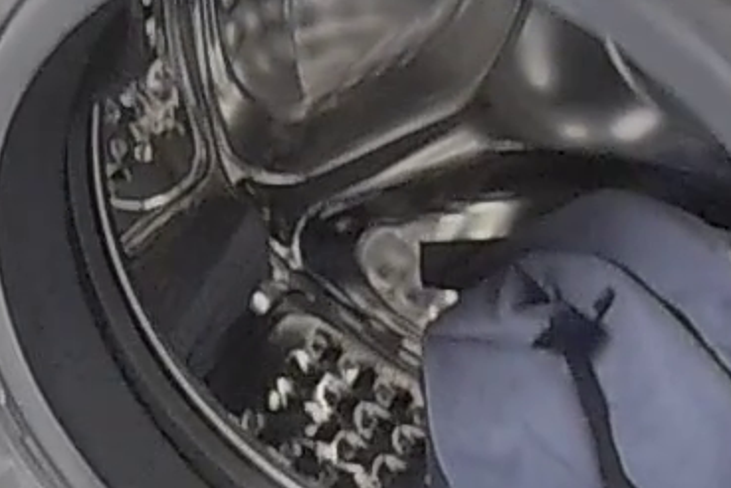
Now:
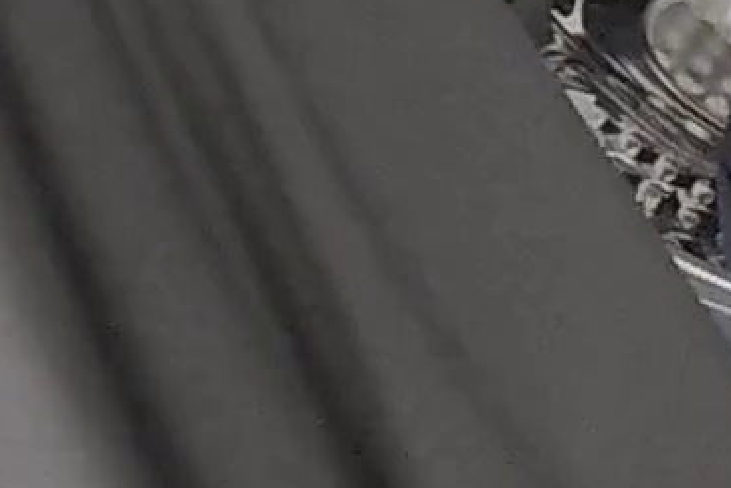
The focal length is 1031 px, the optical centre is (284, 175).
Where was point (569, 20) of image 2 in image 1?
[290, 252]
